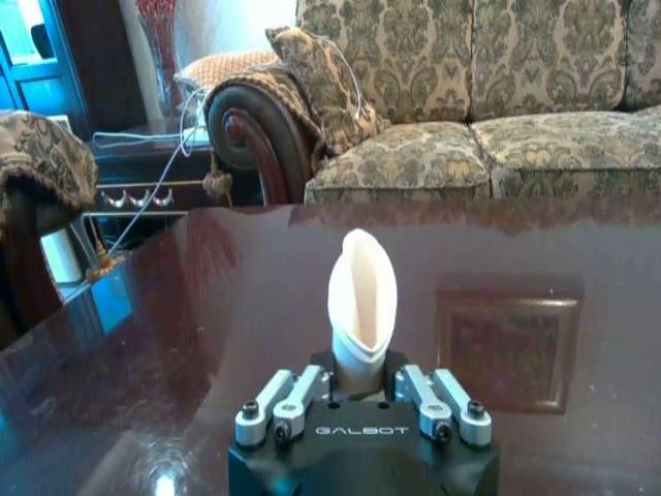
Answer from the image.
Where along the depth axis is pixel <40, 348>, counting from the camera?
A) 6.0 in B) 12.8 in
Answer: B
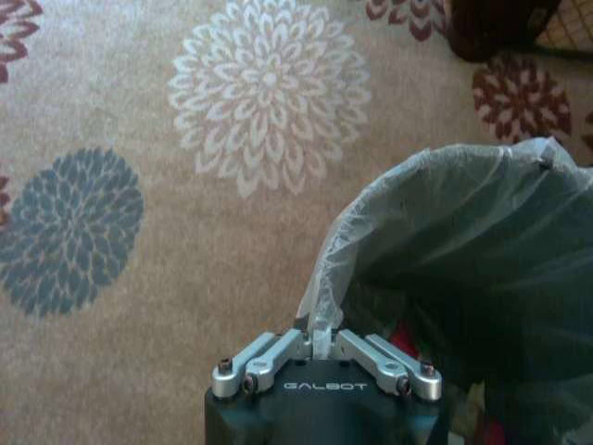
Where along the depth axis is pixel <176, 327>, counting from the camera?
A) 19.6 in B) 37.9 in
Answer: A
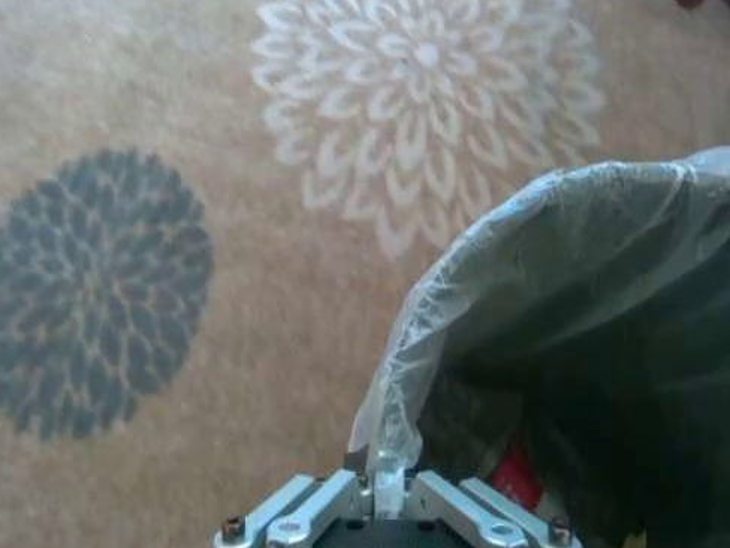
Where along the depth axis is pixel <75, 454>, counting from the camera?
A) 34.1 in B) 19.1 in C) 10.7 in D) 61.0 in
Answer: B
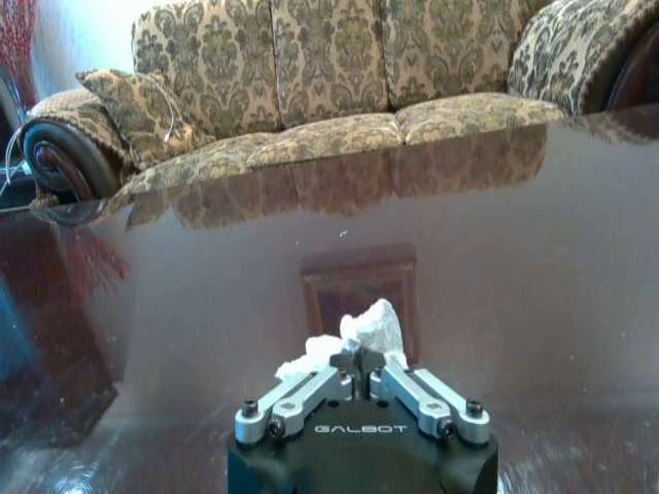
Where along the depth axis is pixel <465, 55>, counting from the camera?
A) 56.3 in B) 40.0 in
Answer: A
